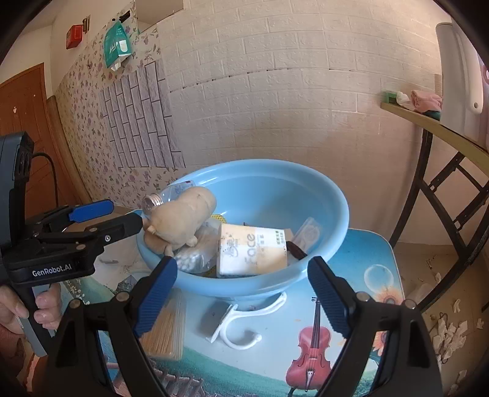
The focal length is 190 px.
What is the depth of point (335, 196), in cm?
20.2
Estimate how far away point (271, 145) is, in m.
0.71
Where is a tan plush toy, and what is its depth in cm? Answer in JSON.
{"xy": [174, 222], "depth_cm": 14.8}
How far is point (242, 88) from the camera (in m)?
0.61
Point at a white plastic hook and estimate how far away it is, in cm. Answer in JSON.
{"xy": [231, 313], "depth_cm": 17.9}
